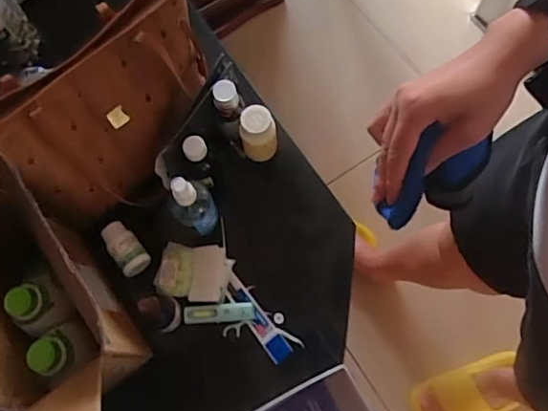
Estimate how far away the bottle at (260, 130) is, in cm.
76.6
